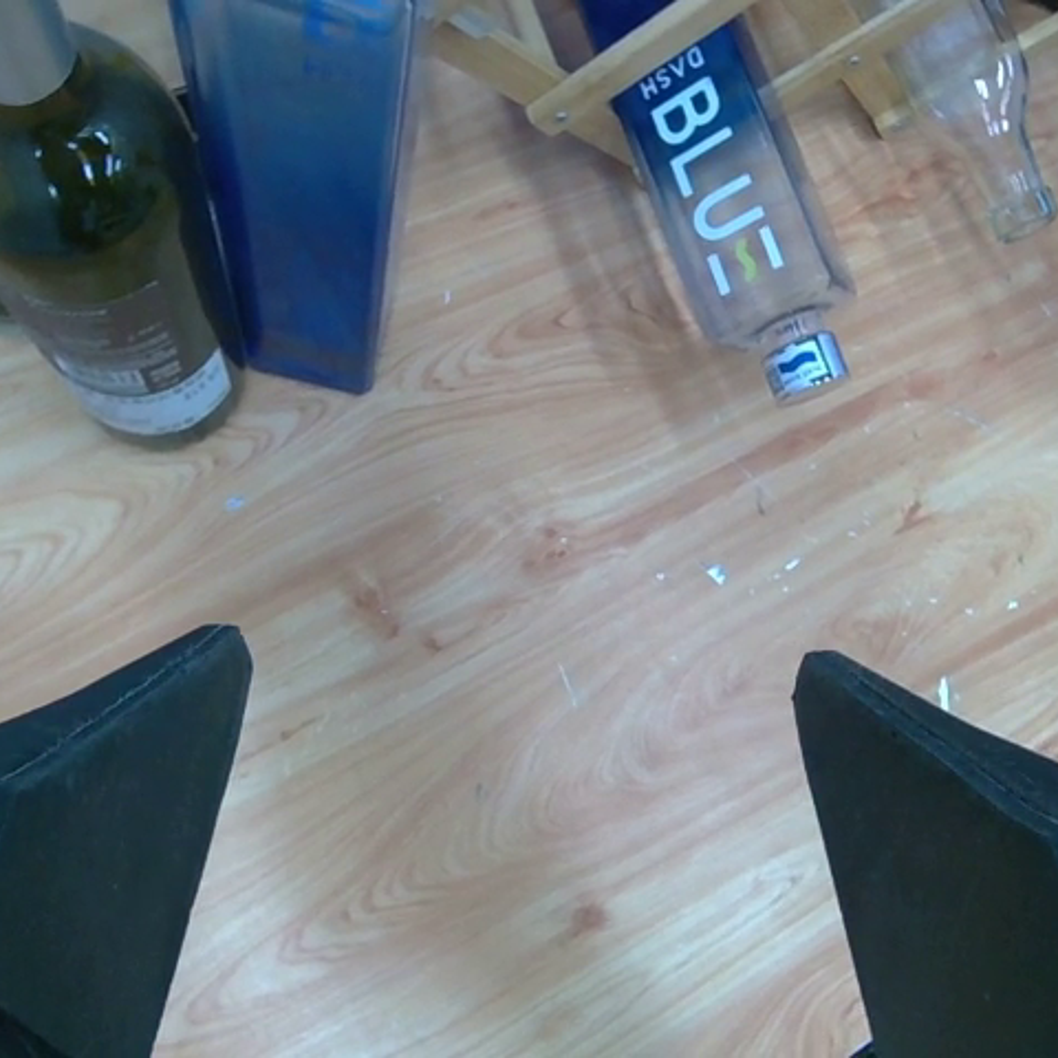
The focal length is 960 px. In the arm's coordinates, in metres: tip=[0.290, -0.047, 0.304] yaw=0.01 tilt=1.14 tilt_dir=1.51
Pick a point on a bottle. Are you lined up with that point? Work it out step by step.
Bottle: pixel (54, 133)
Going straight down, the gripper lands at: (417, 740)
Offset right in the image ≈ -0.110 m
Offset up in the image ≈ 0.137 m
Image right, in the arm's axes = (cos(yaw), sin(yaw)) = (cos(0.01), sin(0.01)) = (1.000, 0.010)
Image up, in the arm's axes = (-sin(yaw), cos(yaw)) = (-0.010, 1.000)
Move = offset right × image right + offset up × image up = -0.110 × (1.000, 0.010) + 0.137 × (-0.010, 1.000) = (-0.111, 0.136) m
Target = tip + move = (0.290, -0.047) + (-0.111, 0.136) = (0.179, 0.089) m
Length of the move = √((-0.111)² + 0.136²) = 0.176 m
Lined up (within 0.02 m)? 0.176 ≥ 0.02, so no
